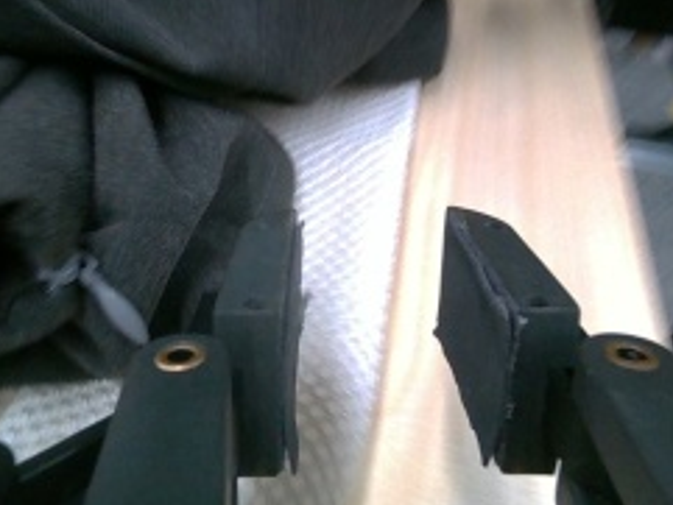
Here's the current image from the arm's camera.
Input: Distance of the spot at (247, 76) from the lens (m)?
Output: I'd estimate 0.142 m.
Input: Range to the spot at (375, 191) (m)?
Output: 0.168 m, roughly.
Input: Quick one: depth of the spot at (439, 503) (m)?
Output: 0.124 m or so.
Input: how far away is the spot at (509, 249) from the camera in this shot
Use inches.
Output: Estimated at 3.6 in.
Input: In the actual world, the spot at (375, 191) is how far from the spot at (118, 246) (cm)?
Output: Close to 8.3 cm.
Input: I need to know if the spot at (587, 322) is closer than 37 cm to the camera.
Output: Yes.
